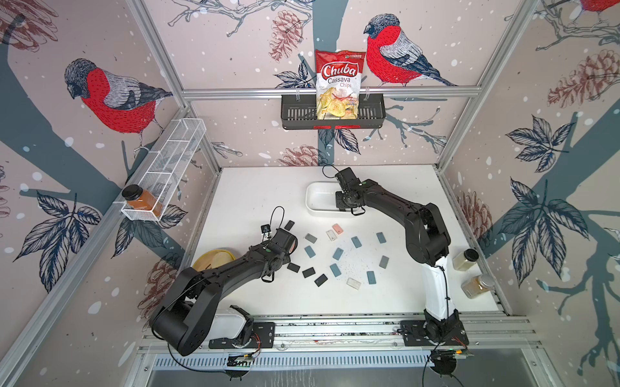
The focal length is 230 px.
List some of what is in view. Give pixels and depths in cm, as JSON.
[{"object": "orange spice jar black lid", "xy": [137, 198], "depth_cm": 60.7}, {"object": "black eraser bottom", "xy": [319, 281], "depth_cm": 85.6}, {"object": "grey eraser", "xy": [311, 238], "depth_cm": 96.9}, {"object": "black eraser", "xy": [306, 273], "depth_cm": 87.3}]
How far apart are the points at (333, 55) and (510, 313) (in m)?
1.116
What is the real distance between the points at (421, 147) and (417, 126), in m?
0.146
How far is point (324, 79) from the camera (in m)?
0.881
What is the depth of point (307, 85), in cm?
97.0
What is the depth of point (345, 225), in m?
0.997
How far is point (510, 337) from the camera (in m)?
0.741
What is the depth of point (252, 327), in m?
0.674
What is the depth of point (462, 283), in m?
0.851
